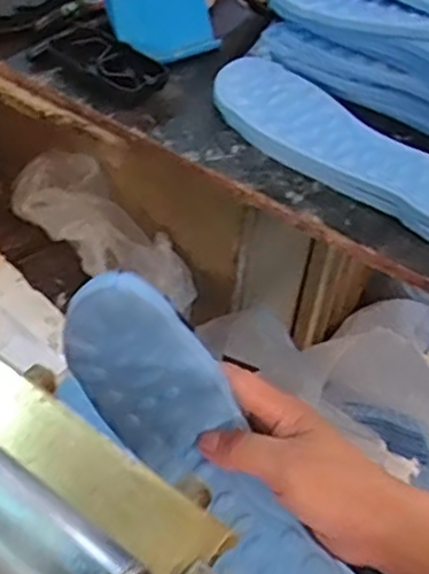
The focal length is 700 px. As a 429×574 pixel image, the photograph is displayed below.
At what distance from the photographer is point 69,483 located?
321mm

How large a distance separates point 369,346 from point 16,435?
2.267 feet

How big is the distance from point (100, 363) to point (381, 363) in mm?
637

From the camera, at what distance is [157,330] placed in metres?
0.37

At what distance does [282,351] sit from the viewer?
77.5cm

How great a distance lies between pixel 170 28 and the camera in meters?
0.60

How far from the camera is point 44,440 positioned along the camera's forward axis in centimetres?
33.6

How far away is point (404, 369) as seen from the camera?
945mm

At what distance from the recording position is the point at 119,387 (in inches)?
15.93

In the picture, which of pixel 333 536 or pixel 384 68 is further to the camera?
pixel 384 68

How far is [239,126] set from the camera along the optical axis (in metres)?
0.56

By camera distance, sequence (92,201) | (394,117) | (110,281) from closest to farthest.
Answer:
(110,281)
(394,117)
(92,201)

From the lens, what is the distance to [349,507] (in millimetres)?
378

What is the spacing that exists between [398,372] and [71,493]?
70.1 centimetres

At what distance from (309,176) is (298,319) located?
0.51 m

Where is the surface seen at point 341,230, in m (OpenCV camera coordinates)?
(0.090, -0.041, 0.500)

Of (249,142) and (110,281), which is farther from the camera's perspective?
(249,142)

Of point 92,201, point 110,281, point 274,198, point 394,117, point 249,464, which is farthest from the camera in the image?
point 92,201

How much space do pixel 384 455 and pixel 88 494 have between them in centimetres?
62.1

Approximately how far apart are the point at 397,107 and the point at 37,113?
1.018 feet

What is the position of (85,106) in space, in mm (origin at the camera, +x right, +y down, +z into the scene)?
(-109, -152, 574)

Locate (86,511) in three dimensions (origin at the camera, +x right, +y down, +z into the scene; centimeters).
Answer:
(-5.5, 9.3, 31.2)
